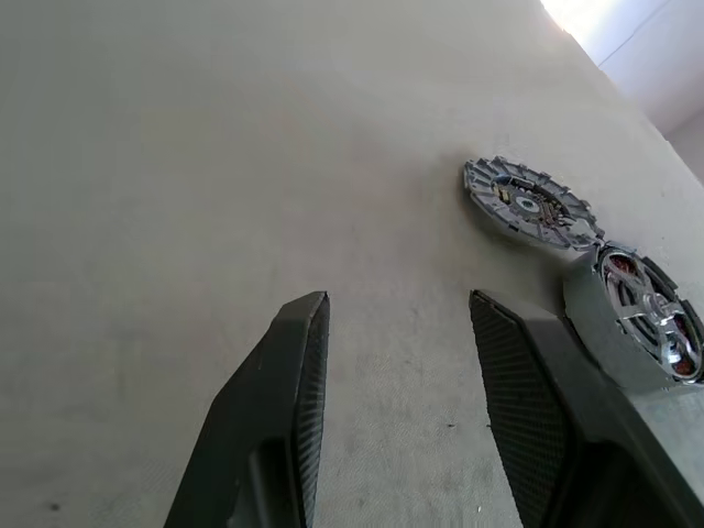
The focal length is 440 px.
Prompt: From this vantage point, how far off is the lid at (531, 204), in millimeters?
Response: 270

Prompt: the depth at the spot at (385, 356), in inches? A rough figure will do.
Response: 7

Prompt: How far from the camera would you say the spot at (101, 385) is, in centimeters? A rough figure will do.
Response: 12

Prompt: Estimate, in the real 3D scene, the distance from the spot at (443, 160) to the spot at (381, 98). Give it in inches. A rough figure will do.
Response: 2

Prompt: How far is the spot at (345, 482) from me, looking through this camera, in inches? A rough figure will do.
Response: 6

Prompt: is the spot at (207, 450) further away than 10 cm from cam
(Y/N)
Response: N

